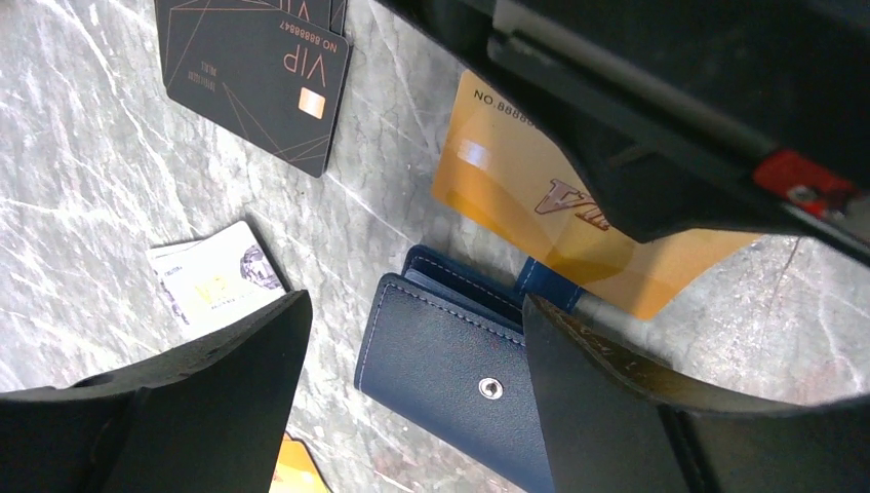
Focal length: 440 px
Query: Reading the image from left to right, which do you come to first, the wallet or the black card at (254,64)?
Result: the black card
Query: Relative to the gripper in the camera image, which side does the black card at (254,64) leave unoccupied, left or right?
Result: right
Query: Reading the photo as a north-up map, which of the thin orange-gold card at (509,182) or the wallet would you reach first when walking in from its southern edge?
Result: the wallet
